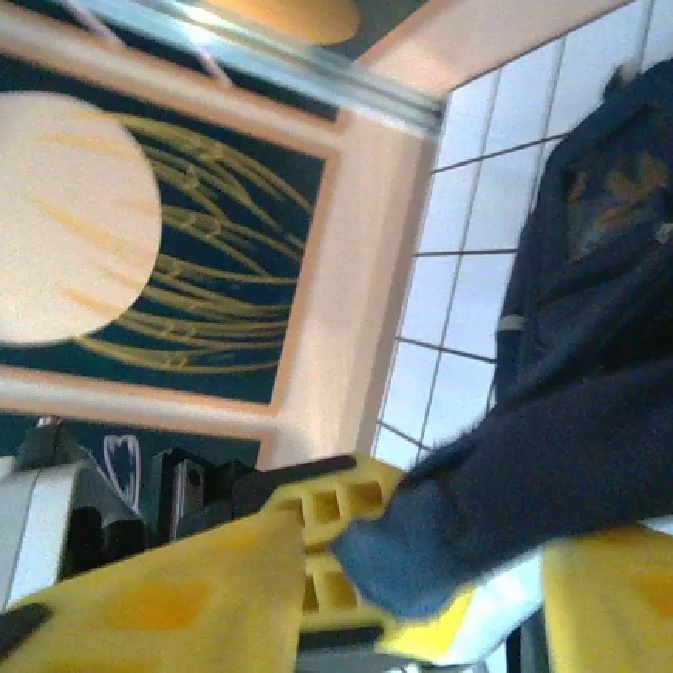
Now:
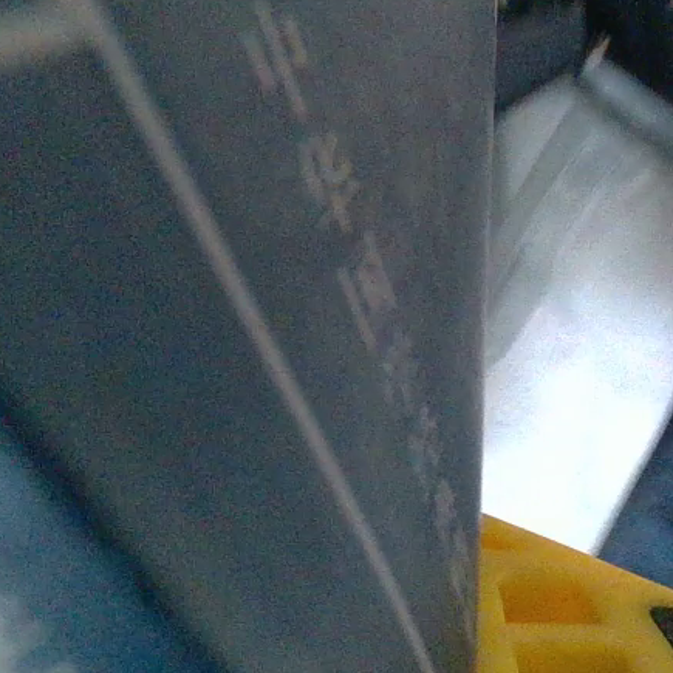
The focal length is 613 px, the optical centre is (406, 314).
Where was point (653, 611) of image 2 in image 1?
on the gripper
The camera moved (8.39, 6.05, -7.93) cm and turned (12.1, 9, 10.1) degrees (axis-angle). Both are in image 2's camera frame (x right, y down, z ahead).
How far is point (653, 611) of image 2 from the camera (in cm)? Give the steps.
Same point in image 1: it moves with the camera, so can't triangulate
Depth by eye ≈ 6.1 cm
